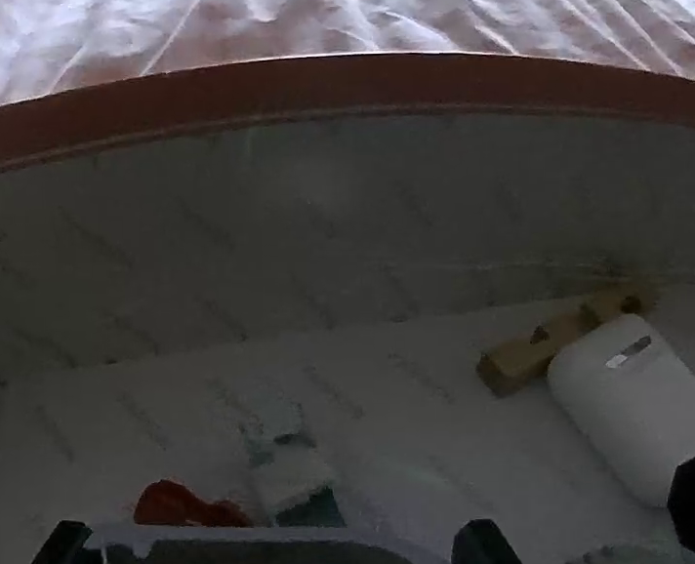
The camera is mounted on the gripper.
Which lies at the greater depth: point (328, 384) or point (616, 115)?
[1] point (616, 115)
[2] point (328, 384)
[2] point (328, 384)

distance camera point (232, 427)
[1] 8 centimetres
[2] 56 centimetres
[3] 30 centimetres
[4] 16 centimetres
[4] 16 centimetres

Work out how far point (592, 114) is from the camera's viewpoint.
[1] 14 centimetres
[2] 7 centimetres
[1] 14 centimetres

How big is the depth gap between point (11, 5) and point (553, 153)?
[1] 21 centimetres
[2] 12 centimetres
[1] 21 centimetres

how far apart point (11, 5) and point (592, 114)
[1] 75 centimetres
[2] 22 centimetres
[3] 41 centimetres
[3] 41 centimetres

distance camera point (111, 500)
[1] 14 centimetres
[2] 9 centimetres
[1] 14 centimetres

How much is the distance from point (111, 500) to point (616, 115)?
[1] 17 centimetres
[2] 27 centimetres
[1] 17 centimetres

